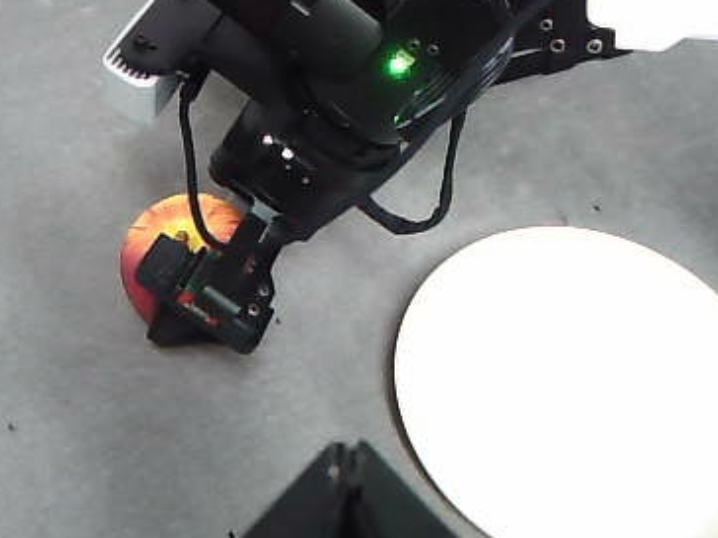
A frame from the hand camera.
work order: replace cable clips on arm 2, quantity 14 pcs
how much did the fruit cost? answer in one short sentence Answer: i can't tell its price from a photo.
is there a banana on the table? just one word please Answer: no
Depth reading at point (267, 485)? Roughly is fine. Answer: around 17 inches
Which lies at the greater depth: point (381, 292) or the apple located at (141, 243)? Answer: point (381, 292)
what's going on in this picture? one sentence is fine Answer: a black robot arm with a glowing green light is reaching over a red and yellow apple on a gray surface, next to a round white disc that looks like a plate.
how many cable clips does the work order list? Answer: 14 pcs
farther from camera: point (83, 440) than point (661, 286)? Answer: no
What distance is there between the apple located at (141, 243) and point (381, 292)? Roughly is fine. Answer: around 6 inches
